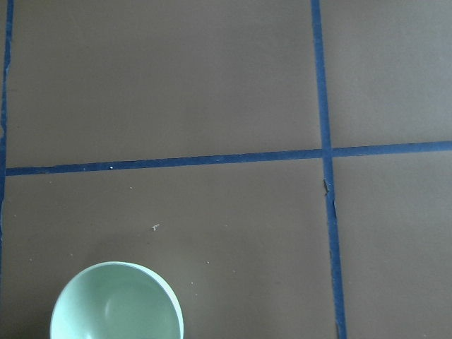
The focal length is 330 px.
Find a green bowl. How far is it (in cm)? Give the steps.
Pixel: (115, 300)
Edge pixels: (57, 300), (176, 300)
Size in the image = 176 - 57 = 119 px
Real size ≈ 12.1 cm
Depth = focal length * real size / size in the image = 330 * 12.1 / 119 = 33.6 cm
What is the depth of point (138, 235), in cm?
38.3
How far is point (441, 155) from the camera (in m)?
0.35
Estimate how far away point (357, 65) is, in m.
0.37
